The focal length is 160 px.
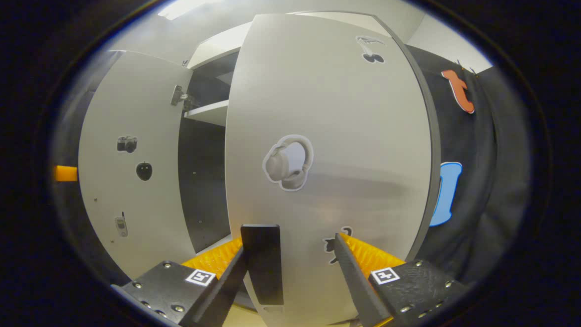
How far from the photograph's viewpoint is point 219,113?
1.157ft

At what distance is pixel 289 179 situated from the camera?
171mm

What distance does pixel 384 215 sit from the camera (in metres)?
0.164

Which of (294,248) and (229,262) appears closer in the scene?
(229,262)

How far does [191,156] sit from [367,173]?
41.6cm

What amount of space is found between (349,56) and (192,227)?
0.551 meters

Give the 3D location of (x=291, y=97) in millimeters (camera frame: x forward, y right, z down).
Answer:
(169, 1, -86)

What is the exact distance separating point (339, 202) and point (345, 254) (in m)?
0.071

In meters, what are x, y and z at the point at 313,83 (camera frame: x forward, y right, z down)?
(0.166, 0.027, -0.107)

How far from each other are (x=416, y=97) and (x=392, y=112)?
0.204ft

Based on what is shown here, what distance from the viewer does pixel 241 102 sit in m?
0.173

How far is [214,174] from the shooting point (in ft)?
1.540

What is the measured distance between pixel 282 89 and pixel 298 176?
0.380 feet

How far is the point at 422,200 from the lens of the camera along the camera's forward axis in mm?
160

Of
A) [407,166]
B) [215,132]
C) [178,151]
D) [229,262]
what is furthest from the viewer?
[215,132]

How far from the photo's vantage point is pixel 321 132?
0.167m

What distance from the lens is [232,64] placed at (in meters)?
0.331

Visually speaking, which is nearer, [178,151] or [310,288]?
[310,288]

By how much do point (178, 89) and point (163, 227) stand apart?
1.252 ft

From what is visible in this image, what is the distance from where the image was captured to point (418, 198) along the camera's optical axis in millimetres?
161

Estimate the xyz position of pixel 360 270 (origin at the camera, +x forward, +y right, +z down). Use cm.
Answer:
(7.3, 4.5, 7.7)

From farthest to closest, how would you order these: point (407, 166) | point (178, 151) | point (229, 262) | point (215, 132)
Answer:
point (215, 132) → point (178, 151) → point (407, 166) → point (229, 262)

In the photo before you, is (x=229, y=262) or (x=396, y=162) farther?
(x=396, y=162)
